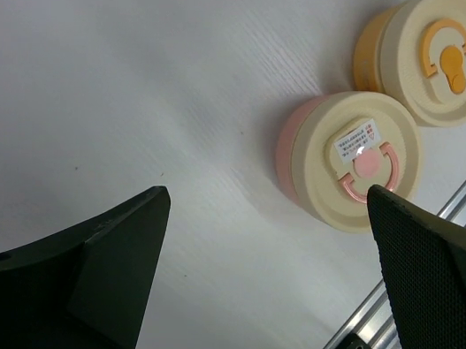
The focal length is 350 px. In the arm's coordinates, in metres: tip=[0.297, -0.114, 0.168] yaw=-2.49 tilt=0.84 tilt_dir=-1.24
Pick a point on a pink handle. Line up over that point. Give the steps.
Pink handle: pixel (347, 180)
Going straight down, the gripper lands at: (206, 158)
Offset right in the picture ≈ 0.102 m
Offset up in the picture ≈ -0.016 m
Picture right, in the arm's axes = (cos(yaw), sin(yaw)) = (cos(-2.49), sin(-2.49)) = (-0.795, -0.606)
Picture up, in the arm's axes = (-sin(yaw), cos(yaw)) = (0.606, -0.795)
Move = offset right · picture right + offset up · picture up = 0.102 · (-0.795, -0.606) + (-0.016) · (0.606, -0.795) = (-0.091, -0.049) m
Target = tip + move = (0.297, -0.114) + (-0.091, -0.049) = (0.206, -0.163) m
Distance to move = √((-0.091)² + (-0.049)²) = 0.103 m
Lined up to begin with (within 0.02 m)? 0.103 ≥ 0.02, so no
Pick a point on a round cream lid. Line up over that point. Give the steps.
Round cream lid: pixel (357, 142)
Going straight down, the gripper lands at: (206, 158)
Offset right in the picture ≈ 0.109 m
Offset up in the picture ≈ 0.014 m
Picture right, in the arm's axes = (cos(yaw), sin(yaw)) = (cos(-2.49), sin(-2.49)) = (-0.795, -0.606)
Picture up, in the arm's axes = (-sin(yaw), cos(yaw)) = (0.606, -0.795)
Move = offset right · picture right + offset up · picture up = 0.109 · (-0.795, -0.606) + 0.014 · (0.606, -0.795) = (-0.078, -0.077) m
Target = tip + move = (0.297, -0.114) + (-0.078, -0.077) = (0.219, -0.191) m
Distance to move = √((-0.078)² + (-0.077)²) = 0.110 m
Lined up to begin with (within 0.02 m)? 0.110 ≥ 0.02, so no
